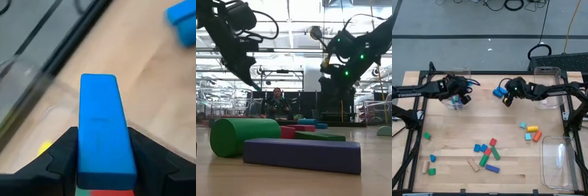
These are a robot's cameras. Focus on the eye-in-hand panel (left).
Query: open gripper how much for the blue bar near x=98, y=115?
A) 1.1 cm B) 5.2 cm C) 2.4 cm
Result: C
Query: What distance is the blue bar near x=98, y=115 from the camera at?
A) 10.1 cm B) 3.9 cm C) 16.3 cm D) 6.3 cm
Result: A
